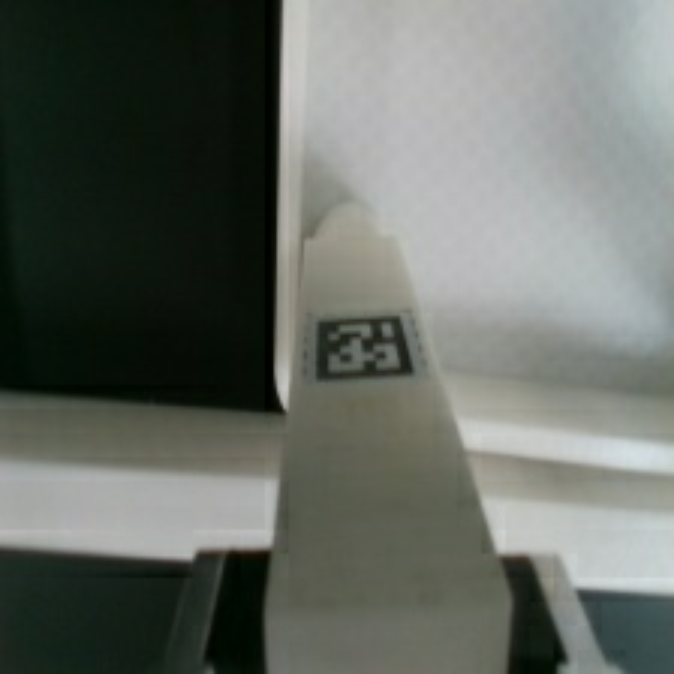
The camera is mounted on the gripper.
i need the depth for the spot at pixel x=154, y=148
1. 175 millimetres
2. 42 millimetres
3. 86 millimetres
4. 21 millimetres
1
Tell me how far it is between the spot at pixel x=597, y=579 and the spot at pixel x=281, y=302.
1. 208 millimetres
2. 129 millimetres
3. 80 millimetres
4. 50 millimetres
2
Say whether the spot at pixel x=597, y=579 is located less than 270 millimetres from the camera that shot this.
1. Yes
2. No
1
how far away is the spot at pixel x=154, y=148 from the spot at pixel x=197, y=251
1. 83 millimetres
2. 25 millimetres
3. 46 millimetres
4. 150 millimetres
2
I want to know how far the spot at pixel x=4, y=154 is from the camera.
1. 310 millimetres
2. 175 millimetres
2
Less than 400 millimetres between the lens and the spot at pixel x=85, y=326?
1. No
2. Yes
2
